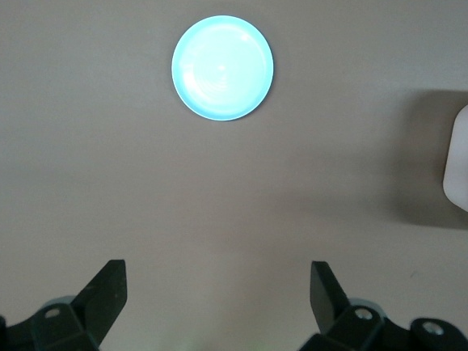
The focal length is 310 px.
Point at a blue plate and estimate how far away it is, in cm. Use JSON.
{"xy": [221, 59], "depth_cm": 57.3}
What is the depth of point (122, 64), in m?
0.59
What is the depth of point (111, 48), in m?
0.59
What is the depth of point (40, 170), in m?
0.64
